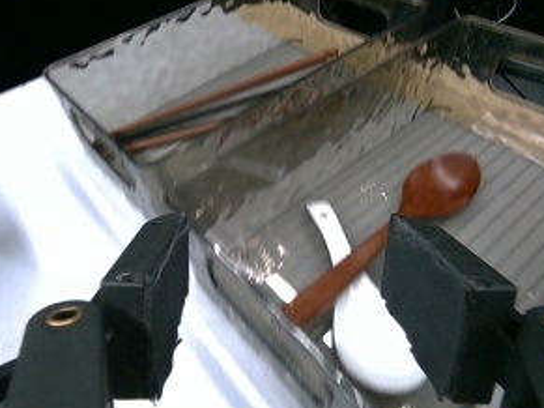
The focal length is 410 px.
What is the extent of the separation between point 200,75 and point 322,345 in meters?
0.283

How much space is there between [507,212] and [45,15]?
61.7 centimetres

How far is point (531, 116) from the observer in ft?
0.996

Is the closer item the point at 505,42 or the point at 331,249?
the point at 331,249

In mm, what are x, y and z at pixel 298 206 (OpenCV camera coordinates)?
(18, 2, 290)

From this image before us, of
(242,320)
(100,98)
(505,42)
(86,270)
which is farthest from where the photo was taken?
(100,98)

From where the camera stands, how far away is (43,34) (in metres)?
0.569

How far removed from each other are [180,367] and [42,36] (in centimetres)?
56.0

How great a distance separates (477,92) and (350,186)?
12.7cm

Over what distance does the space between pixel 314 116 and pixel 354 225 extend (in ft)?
0.251

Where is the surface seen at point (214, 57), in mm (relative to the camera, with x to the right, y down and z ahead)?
(-57, -143, 395)

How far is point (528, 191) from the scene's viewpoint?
0.942 ft

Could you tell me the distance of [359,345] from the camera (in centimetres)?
20.5

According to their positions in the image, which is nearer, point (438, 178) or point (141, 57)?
point (438, 178)

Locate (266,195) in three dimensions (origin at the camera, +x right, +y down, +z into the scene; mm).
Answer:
(-4, -6, 279)

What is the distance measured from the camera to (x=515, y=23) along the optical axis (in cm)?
146.4

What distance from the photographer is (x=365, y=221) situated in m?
0.277

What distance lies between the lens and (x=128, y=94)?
349 mm

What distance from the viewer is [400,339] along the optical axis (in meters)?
0.208

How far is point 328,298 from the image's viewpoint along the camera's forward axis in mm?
216

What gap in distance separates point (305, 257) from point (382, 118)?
0.410ft

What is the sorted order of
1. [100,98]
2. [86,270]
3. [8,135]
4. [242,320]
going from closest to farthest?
[242,320]
[86,270]
[100,98]
[8,135]

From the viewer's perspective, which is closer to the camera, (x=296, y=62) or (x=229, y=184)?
(x=229, y=184)
